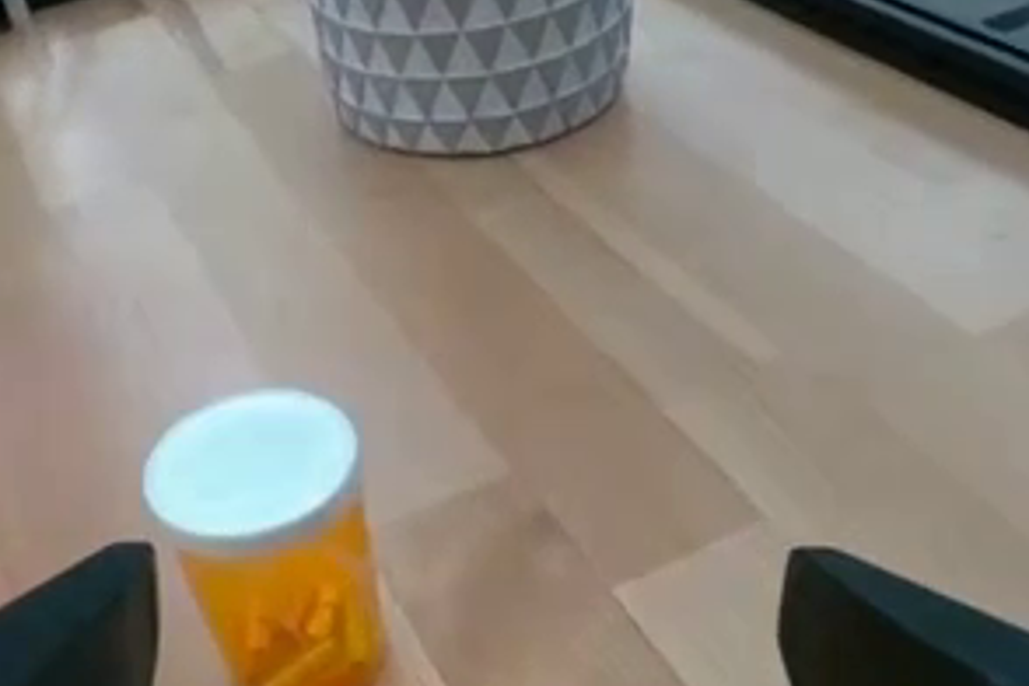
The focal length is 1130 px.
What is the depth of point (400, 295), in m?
0.388
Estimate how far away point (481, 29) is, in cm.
42.4
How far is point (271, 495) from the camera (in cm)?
22.5
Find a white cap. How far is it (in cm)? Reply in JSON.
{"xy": [250, 463], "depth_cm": 23.2}
